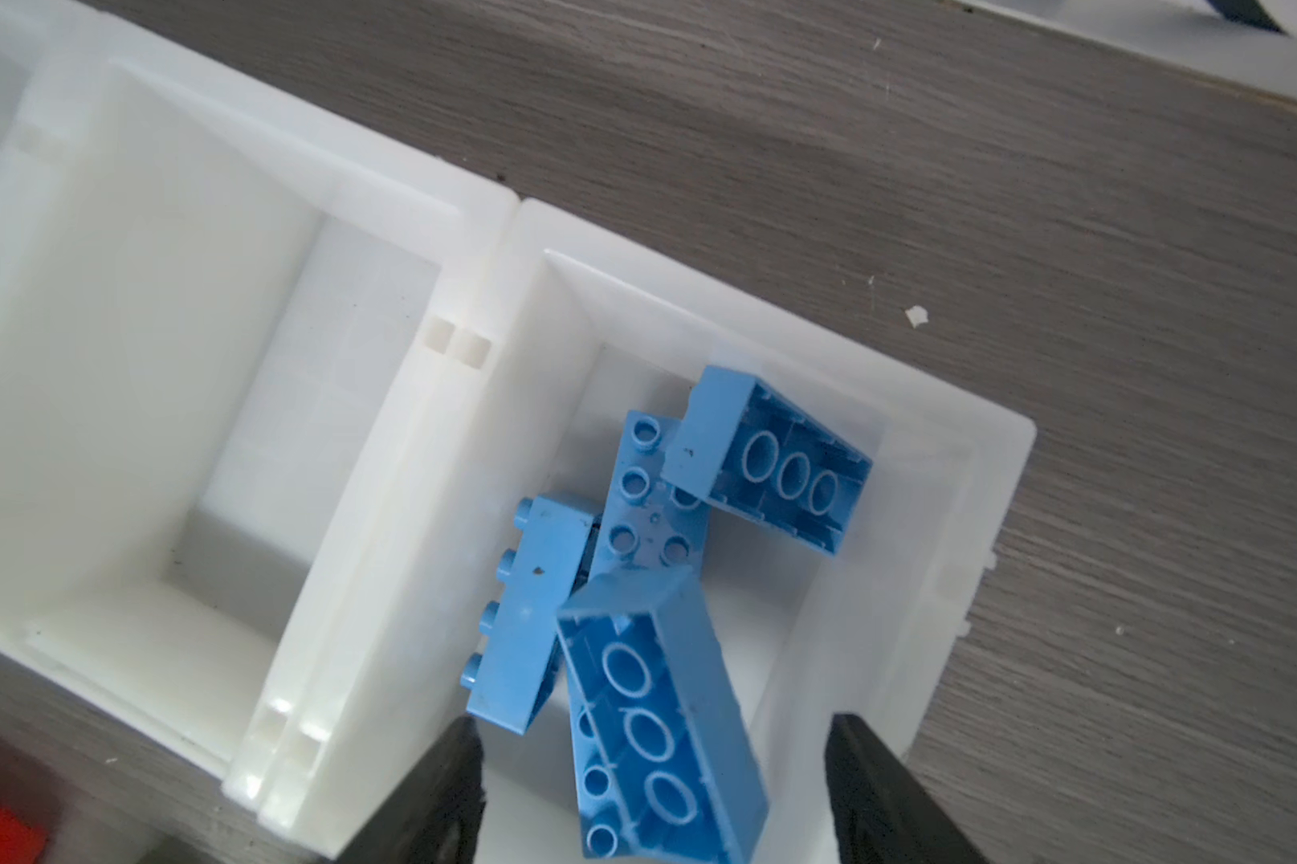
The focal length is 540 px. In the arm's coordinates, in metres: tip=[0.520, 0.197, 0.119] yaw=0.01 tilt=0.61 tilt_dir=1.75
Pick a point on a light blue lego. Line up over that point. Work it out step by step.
Light blue lego: pixel (662, 745)
Going straight down, the gripper lands at: (669, 684)
Error right in the image ≈ -0.003 m
Error up in the image ≈ -0.015 m
Image right, in the arm's axes = (cos(yaw), sin(yaw)) = (cos(0.01), sin(0.01)) = (1.000, 0.010)
Image up, in the arm's axes = (-sin(yaw), cos(yaw)) = (-0.010, 1.000)
Move = error right * image right + error up * image up = -0.003 * (1.000, 0.010) + (-0.015) * (-0.010, 1.000) = (-0.003, -0.015) m
Goal = tip + move = (0.520, 0.197) + (-0.003, -0.015) = (0.517, 0.182) m
Distance to move = sqrt((-0.003)^2 + (-0.015)^2) = 0.015 m
Lined up before the move (within 0.02 m)? 0.015 < 0.02, so yes
